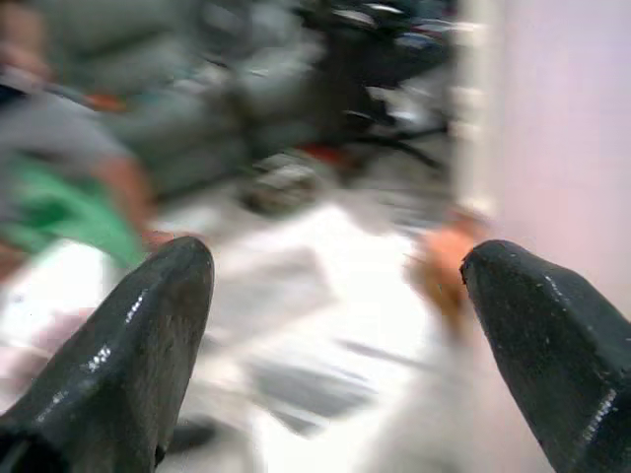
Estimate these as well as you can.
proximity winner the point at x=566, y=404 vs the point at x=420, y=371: the point at x=566, y=404
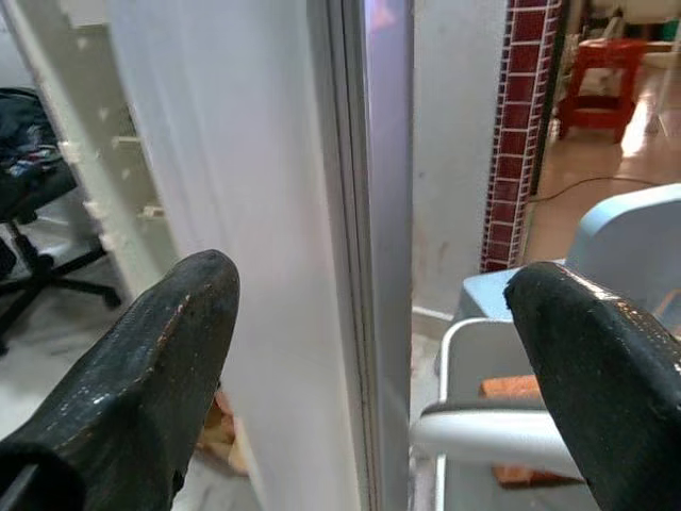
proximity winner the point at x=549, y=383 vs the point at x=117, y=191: the point at x=549, y=383
